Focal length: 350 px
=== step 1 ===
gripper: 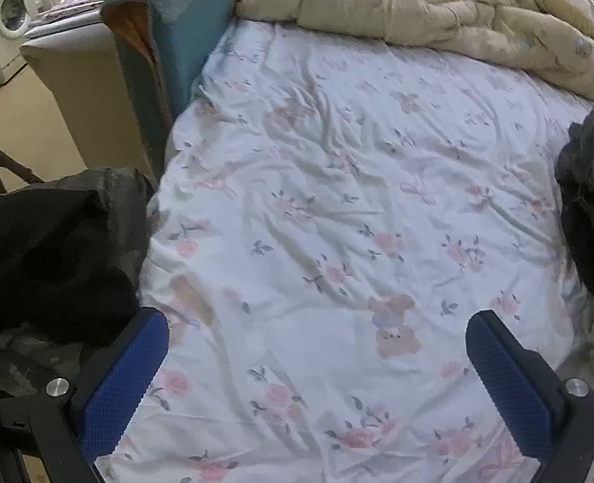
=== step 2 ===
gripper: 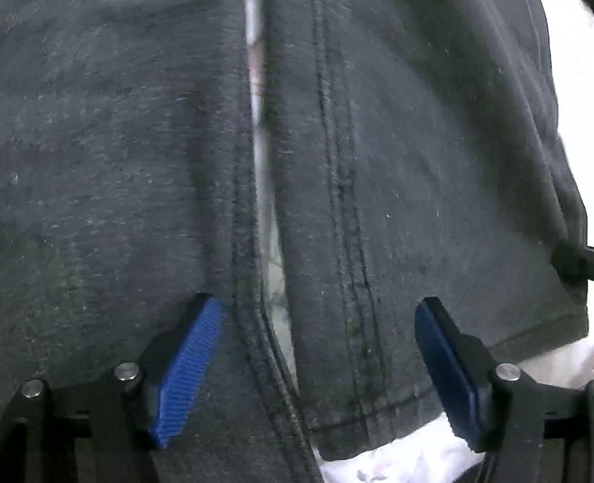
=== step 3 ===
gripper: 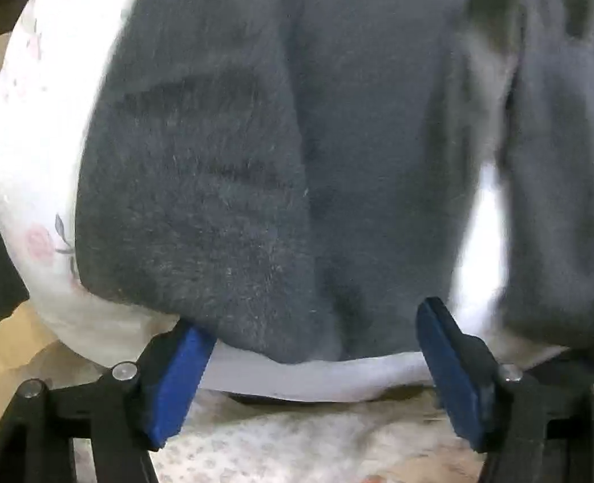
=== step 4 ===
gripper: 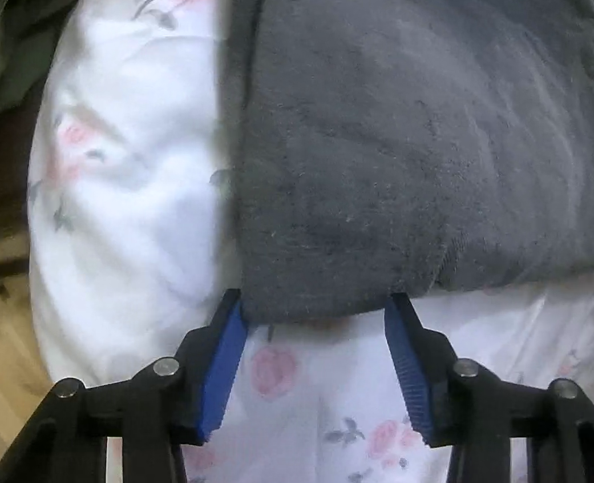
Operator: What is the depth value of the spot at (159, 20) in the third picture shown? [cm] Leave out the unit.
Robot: 13.4
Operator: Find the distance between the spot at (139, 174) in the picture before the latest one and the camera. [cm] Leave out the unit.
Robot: 13.7
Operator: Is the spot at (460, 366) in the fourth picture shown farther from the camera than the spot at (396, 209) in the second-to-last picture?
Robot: no
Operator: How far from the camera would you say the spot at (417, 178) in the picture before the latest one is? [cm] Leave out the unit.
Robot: 15.3
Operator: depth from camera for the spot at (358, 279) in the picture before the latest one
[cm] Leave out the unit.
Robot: 15.5
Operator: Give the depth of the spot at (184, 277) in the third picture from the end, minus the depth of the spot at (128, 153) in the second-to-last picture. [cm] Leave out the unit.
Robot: -2.0
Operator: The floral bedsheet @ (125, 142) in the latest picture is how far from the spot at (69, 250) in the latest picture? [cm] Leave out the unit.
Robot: 6.8
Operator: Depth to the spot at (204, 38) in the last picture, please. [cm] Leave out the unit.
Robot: 16.9
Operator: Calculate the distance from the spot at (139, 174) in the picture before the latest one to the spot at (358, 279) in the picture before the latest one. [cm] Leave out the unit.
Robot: 10.6
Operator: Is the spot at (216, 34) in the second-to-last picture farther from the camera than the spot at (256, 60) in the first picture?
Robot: no
